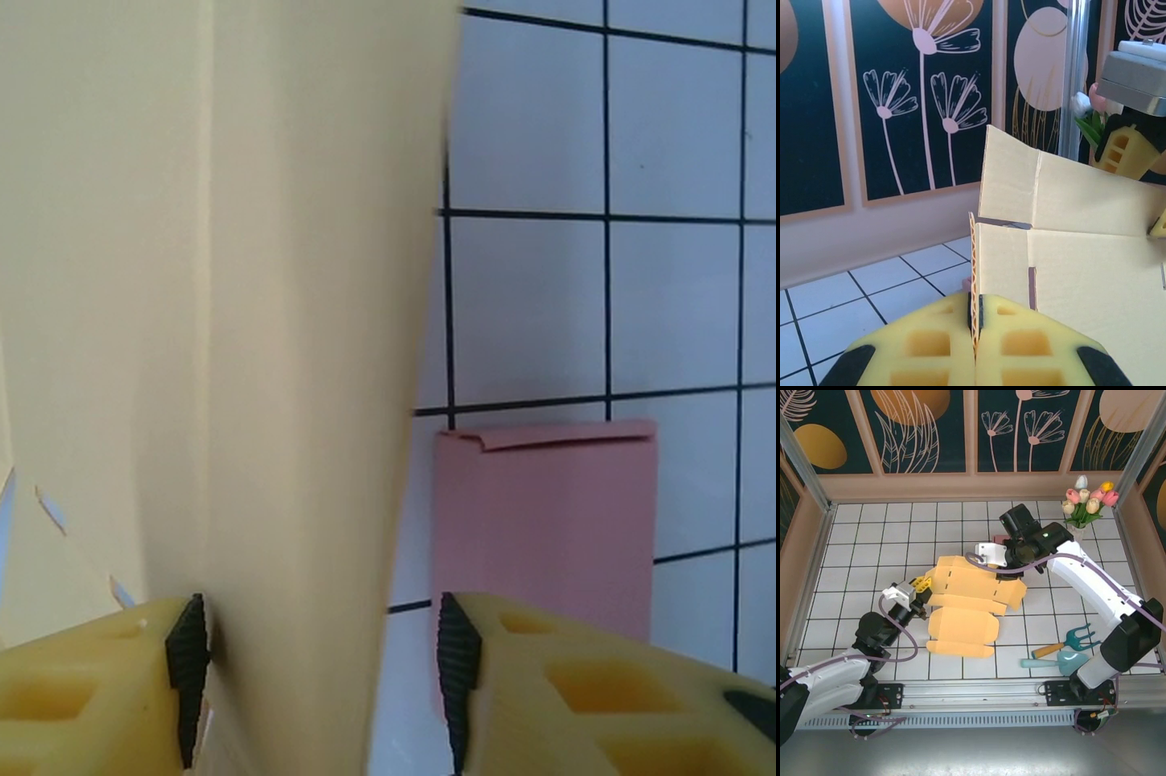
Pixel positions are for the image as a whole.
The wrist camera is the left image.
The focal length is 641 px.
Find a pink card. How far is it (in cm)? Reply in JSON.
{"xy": [543, 518], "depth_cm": 29.9}
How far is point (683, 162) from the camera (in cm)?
36.3
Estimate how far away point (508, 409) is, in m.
0.338
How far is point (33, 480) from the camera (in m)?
0.157
